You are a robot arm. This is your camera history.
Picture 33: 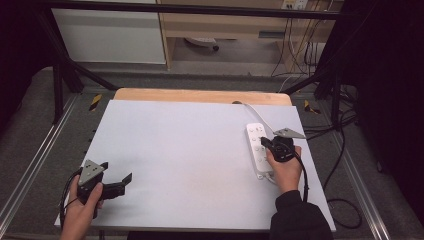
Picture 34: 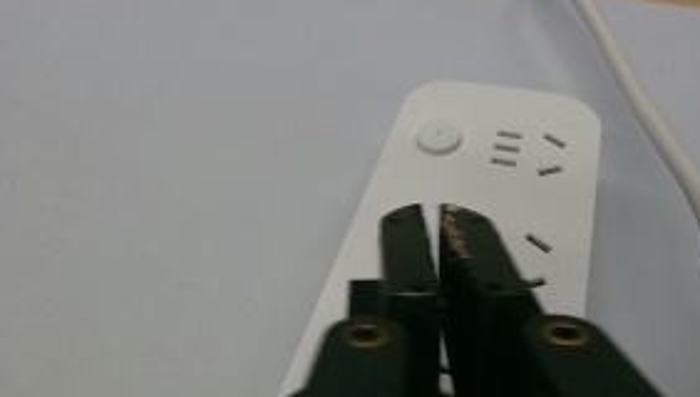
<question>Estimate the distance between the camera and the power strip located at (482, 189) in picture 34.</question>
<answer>16.1 cm</answer>
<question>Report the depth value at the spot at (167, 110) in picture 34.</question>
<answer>25.6 cm</answer>
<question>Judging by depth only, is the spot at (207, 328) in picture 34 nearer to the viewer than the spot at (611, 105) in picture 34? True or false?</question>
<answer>True</answer>
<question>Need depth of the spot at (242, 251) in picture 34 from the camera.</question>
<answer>19.5 cm</answer>
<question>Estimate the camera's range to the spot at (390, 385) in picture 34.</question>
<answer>6.1 cm</answer>
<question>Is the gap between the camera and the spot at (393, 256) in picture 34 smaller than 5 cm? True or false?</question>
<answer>False</answer>
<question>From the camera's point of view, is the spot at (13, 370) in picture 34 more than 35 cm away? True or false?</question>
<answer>False</answer>
